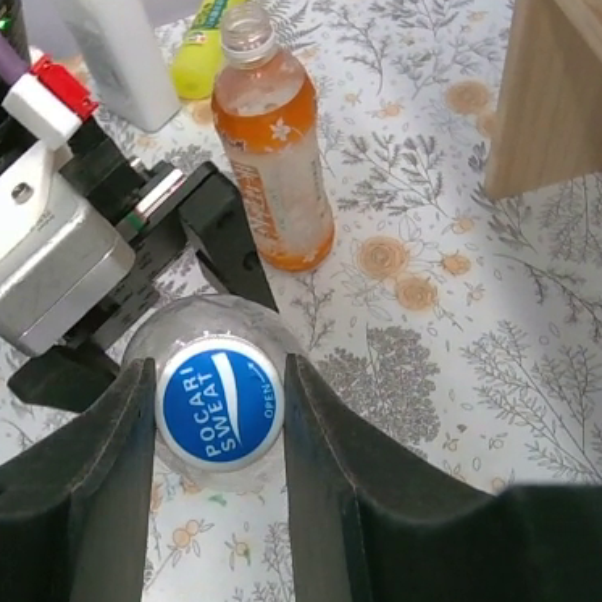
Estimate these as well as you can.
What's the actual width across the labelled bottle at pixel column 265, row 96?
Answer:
5.5 centimeters wide.
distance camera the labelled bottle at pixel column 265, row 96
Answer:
Its depth is about 35.6 centimeters.
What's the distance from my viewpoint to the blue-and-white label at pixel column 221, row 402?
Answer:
The depth is 13.2 centimeters.
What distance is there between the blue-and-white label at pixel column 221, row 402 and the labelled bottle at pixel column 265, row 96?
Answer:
~26.1 centimeters
